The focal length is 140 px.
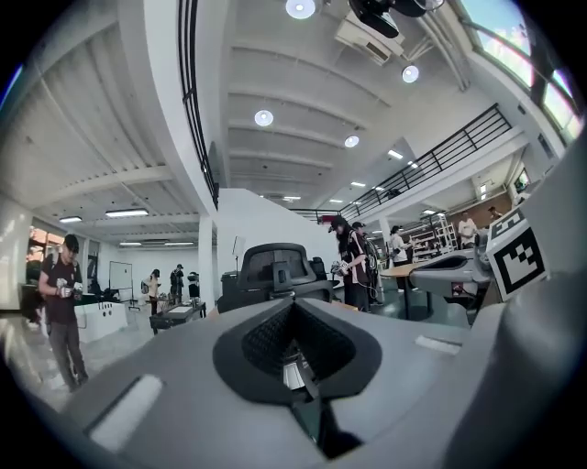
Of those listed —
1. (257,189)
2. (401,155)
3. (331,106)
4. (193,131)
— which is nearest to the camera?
(193,131)

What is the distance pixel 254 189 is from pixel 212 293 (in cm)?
694.6

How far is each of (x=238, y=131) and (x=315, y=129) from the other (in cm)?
305.9

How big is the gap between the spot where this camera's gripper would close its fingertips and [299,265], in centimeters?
47.9

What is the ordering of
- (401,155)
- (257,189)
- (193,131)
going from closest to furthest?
(193,131)
(401,155)
(257,189)

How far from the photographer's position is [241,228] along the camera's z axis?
3.683 meters

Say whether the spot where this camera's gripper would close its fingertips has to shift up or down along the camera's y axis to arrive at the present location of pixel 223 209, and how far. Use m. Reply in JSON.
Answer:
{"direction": "up", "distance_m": 0.678}

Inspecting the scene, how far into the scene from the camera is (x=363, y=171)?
6259mm

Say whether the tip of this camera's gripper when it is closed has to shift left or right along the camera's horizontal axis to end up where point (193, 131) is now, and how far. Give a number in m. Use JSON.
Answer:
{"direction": "left", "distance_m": 1.645}

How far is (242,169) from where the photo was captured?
20.960 feet

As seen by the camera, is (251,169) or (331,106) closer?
(331,106)

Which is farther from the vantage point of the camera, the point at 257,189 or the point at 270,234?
the point at 257,189

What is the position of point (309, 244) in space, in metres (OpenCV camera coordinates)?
(0.503, 0.408, 4.275)

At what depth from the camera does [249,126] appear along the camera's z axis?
4286 mm

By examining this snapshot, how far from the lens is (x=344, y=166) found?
6.669 meters

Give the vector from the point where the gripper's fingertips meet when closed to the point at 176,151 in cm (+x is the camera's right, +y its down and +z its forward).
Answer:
(-124.4, -89.8, 96.9)

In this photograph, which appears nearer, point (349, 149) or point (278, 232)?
point (278, 232)

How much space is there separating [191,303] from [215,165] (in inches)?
183.95

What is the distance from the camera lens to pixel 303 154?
6062mm

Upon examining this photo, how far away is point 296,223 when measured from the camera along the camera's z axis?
4.331m

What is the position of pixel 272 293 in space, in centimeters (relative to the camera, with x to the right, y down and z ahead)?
(-7.2, 22.0, 45.7)

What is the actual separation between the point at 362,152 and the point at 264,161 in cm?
469.0

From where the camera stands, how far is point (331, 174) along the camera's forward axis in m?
7.548

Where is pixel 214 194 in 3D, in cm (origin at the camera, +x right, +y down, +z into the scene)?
(-234.3, -108.2, 369.6)

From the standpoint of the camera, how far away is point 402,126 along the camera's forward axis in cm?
356.8

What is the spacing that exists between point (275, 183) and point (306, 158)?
242.7cm

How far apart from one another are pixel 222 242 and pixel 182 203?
1370 millimetres
